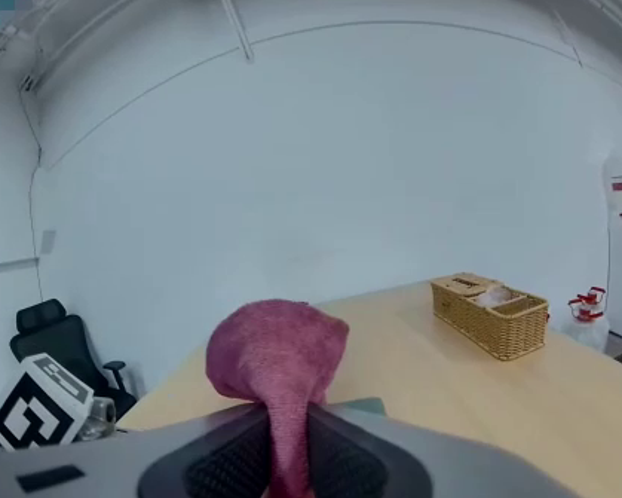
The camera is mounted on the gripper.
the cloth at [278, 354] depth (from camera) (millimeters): 97
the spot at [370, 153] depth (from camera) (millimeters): 1047
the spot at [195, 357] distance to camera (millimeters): 618
